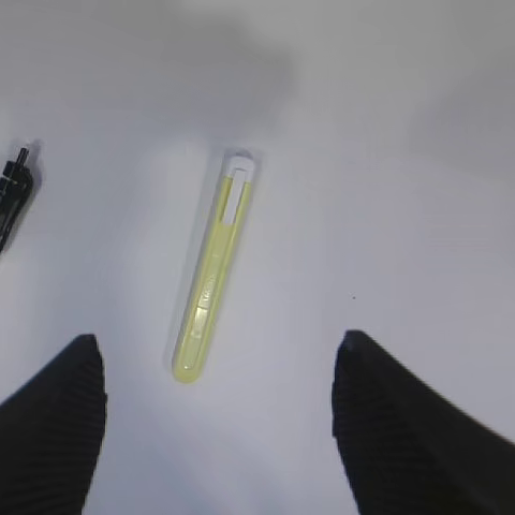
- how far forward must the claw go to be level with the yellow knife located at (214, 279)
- 14.9 cm.
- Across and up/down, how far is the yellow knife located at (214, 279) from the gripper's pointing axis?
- 0.2 cm to the right / 6.5 cm down.
